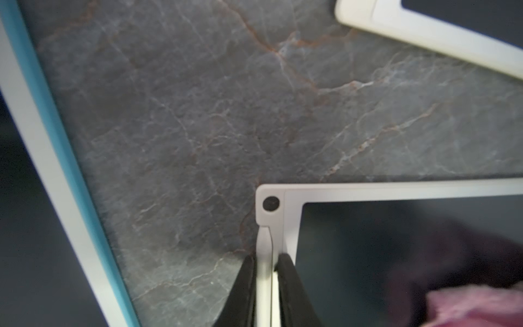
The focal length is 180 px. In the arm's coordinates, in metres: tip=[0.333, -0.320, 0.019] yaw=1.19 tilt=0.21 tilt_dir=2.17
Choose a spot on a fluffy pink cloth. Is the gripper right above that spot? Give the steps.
Fluffy pink cloth: at (473, 305)
Spot straight below the gripper: (262, 264)
Gap right in the picture ≈ 0.127 m
Gap up in the picture ≈ -0.035 m
Picture right, in the arm's axes = (cos(yaw), sin(yaw)) = (cos(1.19), sin(1.19)) = (0.372, 0.928)
Picture up, in the arm's axes = (-sin(yaw), cos(yaw)) = (-0.928, 0.372)
Move = gap right × picture right + gap up × picture up = 0.127 × (0.372, 0.928) + (-0.035) × (-0.928, 0.372) = (0.080, 0.105) m
Target = tip + move = (0.333, -0.320) + (0.080, 0.105) = (0.413, -0.215) m
Distance to move = √(0.080² + 0.105²) = 0.132 m
Lined up (within 0.02 m)? 0.132 ≥ 0.02, so no
